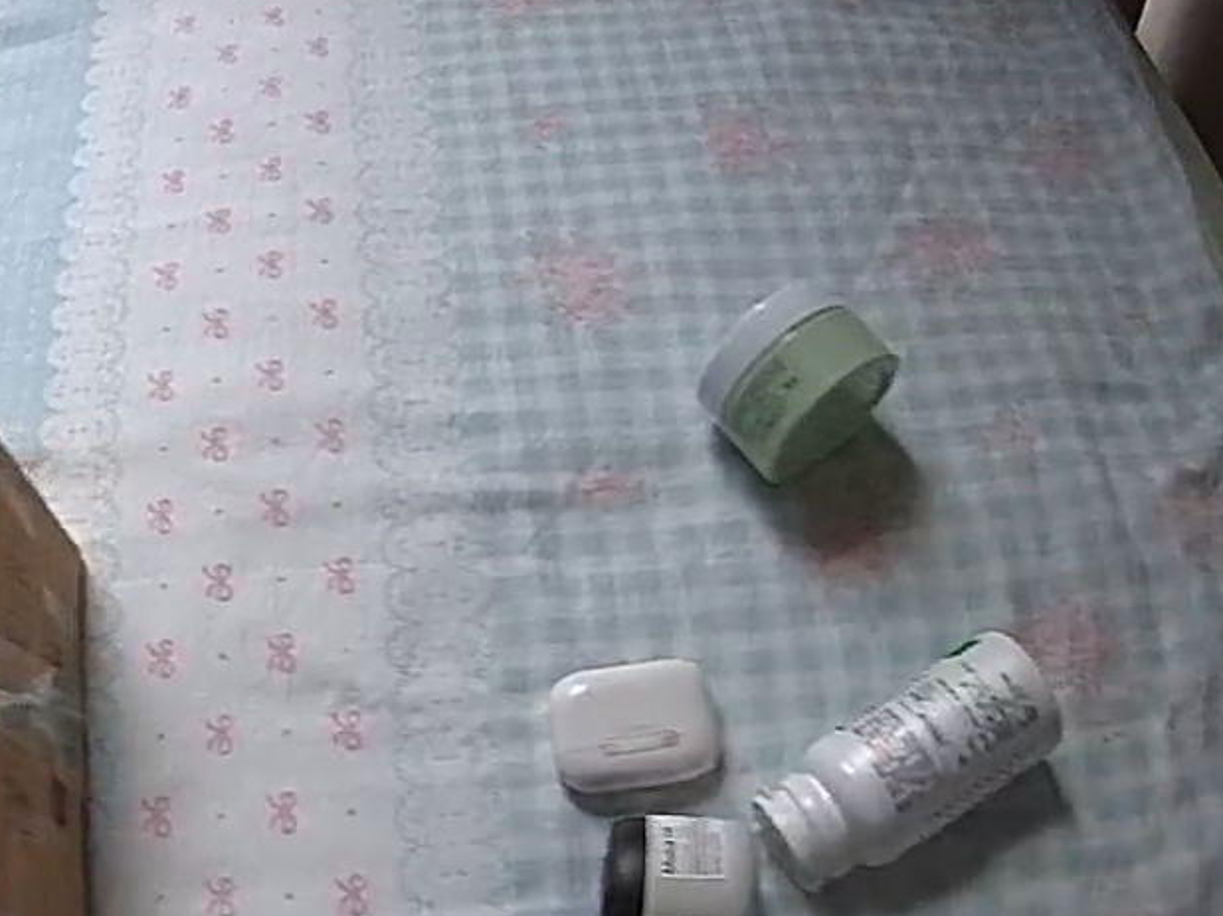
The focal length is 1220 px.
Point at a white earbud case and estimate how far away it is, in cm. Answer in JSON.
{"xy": [638, 729], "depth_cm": 42.1}
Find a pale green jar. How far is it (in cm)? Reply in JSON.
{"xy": [796, 382], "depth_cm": 42.1}
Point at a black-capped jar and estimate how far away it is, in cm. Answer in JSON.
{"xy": [681, 903], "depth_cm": 36.4}
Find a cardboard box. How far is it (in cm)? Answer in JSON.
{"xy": [34, 665], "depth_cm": 39.3}
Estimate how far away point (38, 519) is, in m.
0.417
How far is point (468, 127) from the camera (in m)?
0.546
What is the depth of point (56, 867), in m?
0.384
